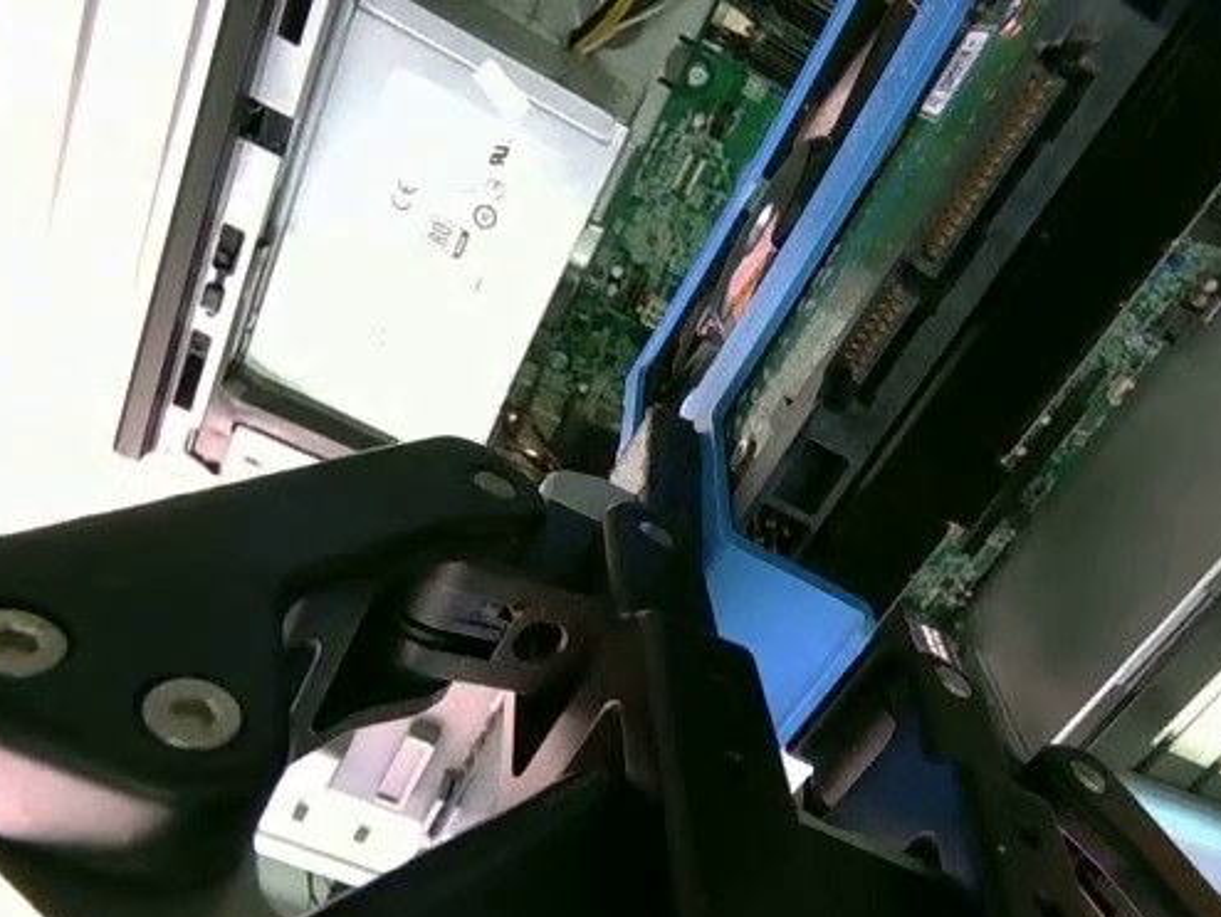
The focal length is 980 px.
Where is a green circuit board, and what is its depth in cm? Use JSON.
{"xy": [720, 109], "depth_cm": 38.8}
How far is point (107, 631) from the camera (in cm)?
6.9
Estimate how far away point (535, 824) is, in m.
0.08
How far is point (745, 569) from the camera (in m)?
0.13
